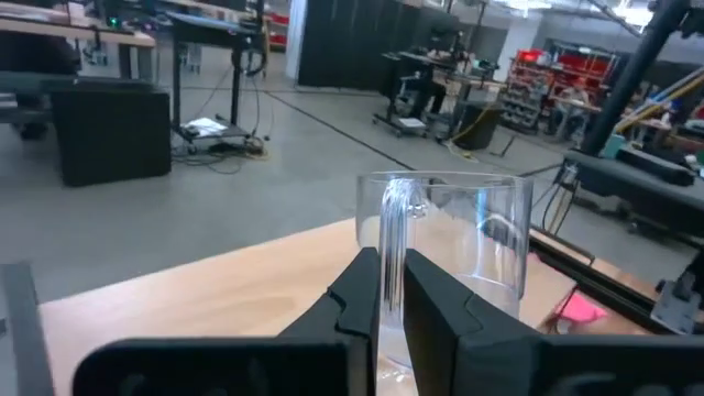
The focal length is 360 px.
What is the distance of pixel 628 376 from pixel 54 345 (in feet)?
0.826

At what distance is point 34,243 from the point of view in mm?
1532

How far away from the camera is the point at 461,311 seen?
66 mm

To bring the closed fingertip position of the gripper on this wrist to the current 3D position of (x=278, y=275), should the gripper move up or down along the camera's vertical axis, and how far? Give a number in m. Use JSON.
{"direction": "down", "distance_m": 0.039}

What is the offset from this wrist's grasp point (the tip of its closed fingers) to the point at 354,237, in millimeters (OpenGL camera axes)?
(-10, -16, -241)

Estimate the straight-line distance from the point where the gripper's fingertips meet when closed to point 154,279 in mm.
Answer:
206

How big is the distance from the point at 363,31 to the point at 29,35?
11.143ft

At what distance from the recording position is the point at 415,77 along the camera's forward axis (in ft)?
13.457

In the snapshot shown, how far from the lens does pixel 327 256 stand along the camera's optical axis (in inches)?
12.29

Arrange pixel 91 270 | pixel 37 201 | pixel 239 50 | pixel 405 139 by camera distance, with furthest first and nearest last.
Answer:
1. pixel 405 139
2. pixel 239 50
3. pixel 37 201
4. pixel 91 270

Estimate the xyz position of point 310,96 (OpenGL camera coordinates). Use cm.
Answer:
(-57.4, 136.3, -460.9)

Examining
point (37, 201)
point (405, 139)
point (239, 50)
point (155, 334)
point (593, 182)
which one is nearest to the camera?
point (155, 334)

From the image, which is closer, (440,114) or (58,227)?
(58,227)

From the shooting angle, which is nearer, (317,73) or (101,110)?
(101,110)

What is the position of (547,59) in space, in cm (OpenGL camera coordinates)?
(250.7, 184.7, -460.5)

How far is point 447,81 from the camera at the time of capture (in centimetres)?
419.5

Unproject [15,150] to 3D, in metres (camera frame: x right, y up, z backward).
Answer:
(-2.064, 0.313, -2.145)

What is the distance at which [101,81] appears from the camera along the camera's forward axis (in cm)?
185.8

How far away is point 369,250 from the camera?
102 mm

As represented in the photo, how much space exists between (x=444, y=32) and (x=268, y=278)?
148.81 inches

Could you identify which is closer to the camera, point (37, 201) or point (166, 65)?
point (37, 201)

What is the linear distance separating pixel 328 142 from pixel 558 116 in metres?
3.467

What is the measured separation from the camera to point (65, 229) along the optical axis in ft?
5.396

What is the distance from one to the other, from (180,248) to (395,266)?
182.9 cm

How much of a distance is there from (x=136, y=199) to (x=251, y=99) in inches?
79.12

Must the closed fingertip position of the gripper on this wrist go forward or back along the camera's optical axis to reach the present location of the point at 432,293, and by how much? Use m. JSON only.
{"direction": "back", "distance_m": 0.035}

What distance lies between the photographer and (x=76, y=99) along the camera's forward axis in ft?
5.552
